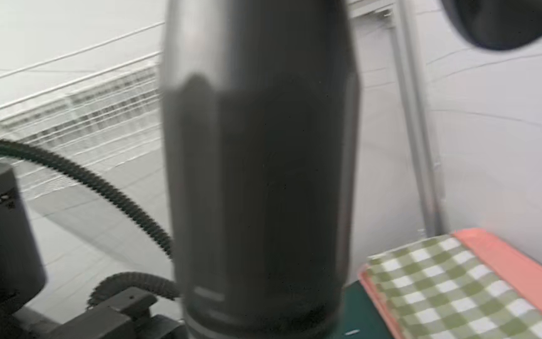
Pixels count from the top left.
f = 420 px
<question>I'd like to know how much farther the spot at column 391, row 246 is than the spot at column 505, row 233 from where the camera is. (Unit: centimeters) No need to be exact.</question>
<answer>around 13 centimetres</answer>
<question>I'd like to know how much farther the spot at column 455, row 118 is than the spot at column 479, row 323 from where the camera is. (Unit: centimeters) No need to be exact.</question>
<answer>around 16 centimetres</answer>
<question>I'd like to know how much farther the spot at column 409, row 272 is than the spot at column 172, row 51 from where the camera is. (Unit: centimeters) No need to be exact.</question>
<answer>around 61 centimetres</answer>
